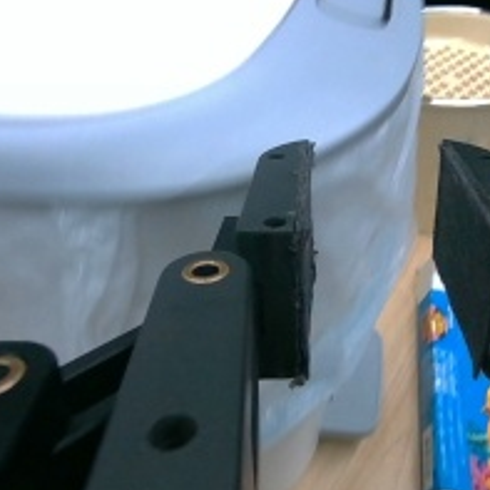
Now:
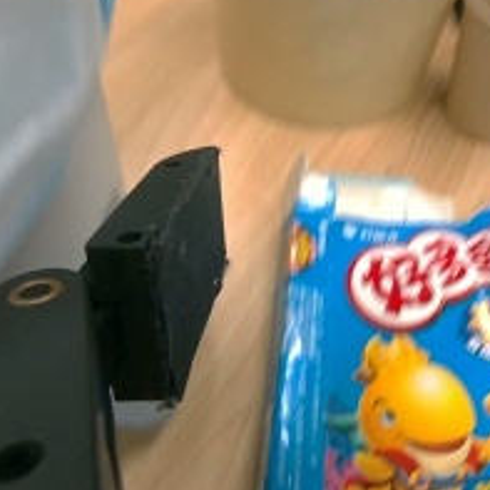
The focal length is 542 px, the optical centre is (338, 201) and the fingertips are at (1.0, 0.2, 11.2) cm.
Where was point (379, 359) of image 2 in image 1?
out of view
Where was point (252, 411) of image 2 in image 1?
[412, 432]
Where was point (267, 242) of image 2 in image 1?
[405, 320]
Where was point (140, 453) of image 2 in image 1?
[342, 458]
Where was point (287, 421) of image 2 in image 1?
[443, 436]
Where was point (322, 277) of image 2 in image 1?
[454, 342]
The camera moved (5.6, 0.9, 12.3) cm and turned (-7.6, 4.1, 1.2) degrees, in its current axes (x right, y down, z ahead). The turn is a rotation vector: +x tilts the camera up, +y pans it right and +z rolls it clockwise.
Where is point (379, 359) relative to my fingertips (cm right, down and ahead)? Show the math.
Match in image 1: out of view, so can't triangulate
Depth: about 21.1 cm
Right of the camera = (x - centre x) * depth / focal length = (379 - 338) * 21.1 / 542 = 1.6 cm
Down from the camera = (y - centre y) * depth / focal length = (359 - 201) * 21.1 / 542 = 6.2 cm
From the fingertips = (right, down, depth) - fingertips = (1.6, 6.2, 21.1) - (1.0, 0.2, 11.2) = (0.6, 6.0, 9.9) cm
Would closing now pinch that exact spot? no
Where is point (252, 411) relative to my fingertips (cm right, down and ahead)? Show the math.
Match in image 1: (412, 432)
Lens distortion: small
Corrected for the turn = (412, 432) rotated by (7.6, -4.1, -1.2) degrees = (374, 349)
Parallax in x = 374 - 252 = 122 px
Pixels from centre = 374 - 338 = 36 px
Depth = (focal length * move right - pixels from centre * move ahead) / parallax = (542 * 5.6 - 36 * 12.3) / 122 = (3035.2 - 442.8) / 122 = 2592.4 / 122 = 21.2 cm
Right of the camera = (x - centre x) * depth / focal length = (252 - 338) * 21.2 / 542 = -3.4 cm
Down from the camera = (y - centre y) * depth / focal length = (411 - 201) * 21.2 / 542 = 8.2 cm
From the fingertips = (right, down, depth) - fingertips = (-3.4, 8.2, 21.2) - (1.0, 0.2, 11.2) = (-4.4, 8.0, 10.0) cm
Would closing now pinch that exact spot? no
